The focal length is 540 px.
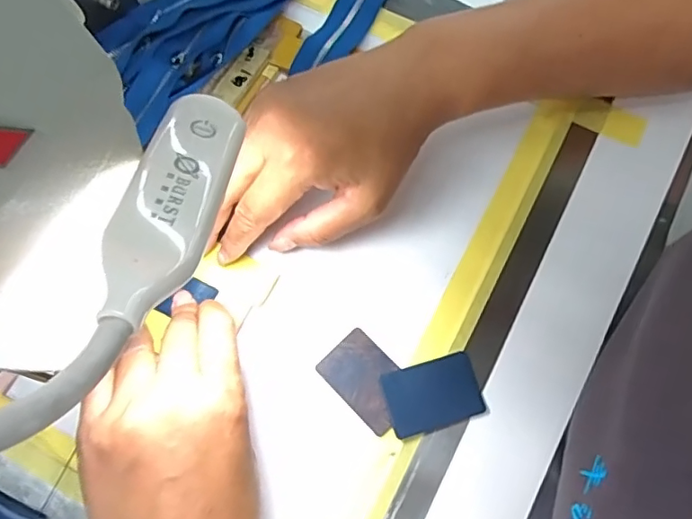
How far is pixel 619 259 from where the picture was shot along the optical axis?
320mm

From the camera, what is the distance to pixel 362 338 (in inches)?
12.03

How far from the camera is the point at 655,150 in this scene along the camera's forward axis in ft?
1.141

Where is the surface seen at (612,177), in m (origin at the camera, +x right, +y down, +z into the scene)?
(0.169, -0.052, 0.342)

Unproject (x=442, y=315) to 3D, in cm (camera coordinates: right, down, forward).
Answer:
(5.7, 3.3, 31.9)

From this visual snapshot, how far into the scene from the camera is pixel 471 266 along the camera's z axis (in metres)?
0.327

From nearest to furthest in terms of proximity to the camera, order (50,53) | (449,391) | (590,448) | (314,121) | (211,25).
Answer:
1. (50,53)
2. (590,448)
3. (314,121)
4. (449,391)
5. (211,25)

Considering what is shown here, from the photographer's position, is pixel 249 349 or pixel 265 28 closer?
pixel 249 349

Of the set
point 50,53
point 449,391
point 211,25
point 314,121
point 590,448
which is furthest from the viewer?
point 211,25

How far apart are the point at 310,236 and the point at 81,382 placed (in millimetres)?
178

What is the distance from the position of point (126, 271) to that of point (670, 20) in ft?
1.003

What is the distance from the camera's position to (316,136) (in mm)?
257

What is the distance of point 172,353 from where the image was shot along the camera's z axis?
0.797 ft

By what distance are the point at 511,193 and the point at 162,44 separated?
0.240 m

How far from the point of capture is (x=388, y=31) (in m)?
0.381

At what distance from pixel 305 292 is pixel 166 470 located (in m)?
0.131

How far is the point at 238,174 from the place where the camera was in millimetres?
272

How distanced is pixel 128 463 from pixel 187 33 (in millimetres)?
263

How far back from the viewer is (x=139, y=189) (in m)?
0.166

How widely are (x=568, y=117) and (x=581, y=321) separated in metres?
0.135

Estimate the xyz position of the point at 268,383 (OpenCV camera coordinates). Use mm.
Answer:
(-43, 68, 296)

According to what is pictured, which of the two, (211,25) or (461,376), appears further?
(211,25)

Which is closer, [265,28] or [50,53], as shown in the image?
[50,53]
